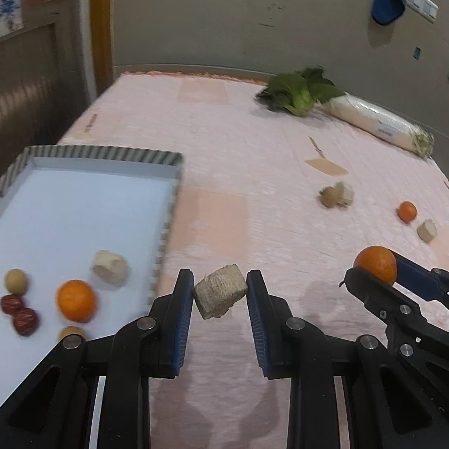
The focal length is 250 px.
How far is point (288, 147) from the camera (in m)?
0.37
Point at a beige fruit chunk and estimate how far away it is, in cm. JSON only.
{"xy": [220, 289], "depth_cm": 10.7}
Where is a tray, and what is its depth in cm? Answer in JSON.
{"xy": [62, 204], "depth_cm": 24.4}
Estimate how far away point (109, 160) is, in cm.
27.1
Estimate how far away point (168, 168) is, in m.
0.28
